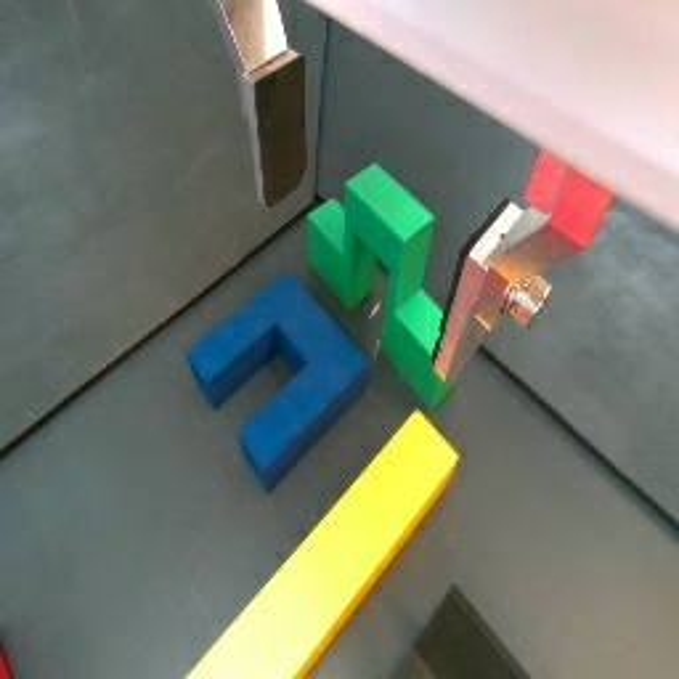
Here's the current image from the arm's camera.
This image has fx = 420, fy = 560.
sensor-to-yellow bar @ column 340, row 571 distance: 23.8 cm
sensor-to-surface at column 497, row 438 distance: 31.9 cm
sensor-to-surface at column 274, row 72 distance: 14.6 cm
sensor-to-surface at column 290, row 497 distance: 29.6 cm
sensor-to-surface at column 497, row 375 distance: 34.7 cm
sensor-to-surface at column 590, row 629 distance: 25.9 cm
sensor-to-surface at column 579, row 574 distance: 27.4 cm
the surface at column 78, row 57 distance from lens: 30.2 cm
